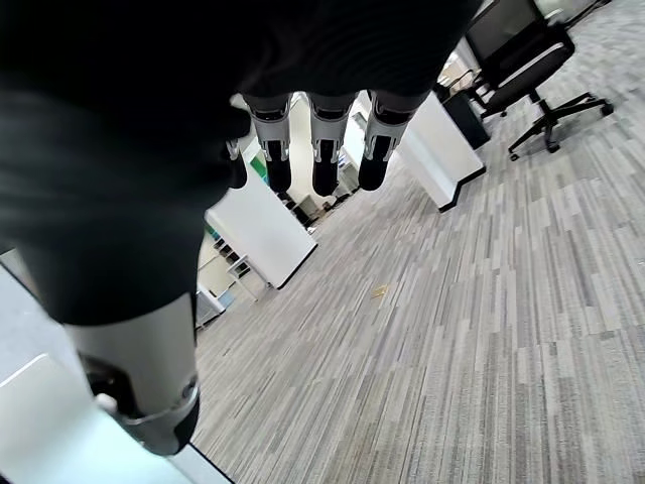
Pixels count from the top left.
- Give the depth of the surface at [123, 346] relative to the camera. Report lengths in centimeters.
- 7.7 centimeters
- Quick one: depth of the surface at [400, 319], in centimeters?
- 157.9 centimeters
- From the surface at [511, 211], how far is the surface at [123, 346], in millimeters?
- 1963 millimeters
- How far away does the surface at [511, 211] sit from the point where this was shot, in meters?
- 1.667 meters
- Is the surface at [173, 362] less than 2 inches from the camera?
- no
